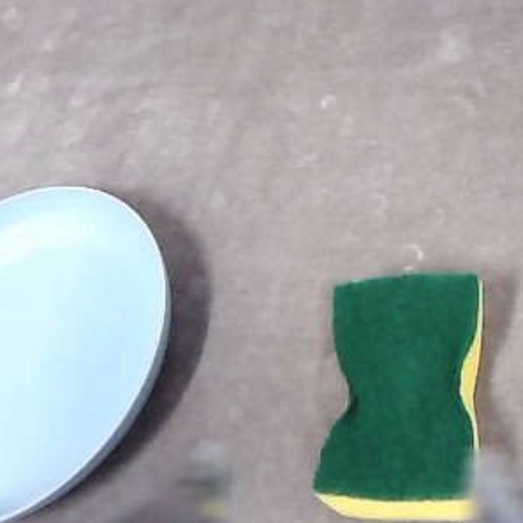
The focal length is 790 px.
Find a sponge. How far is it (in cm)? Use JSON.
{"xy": [397, 453], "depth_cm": 31.5}
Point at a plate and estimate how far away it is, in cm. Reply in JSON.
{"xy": [9, 358], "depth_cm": 45.3}
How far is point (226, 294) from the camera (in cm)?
42.4
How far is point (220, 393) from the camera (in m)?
0.40
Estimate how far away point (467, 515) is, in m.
0.32
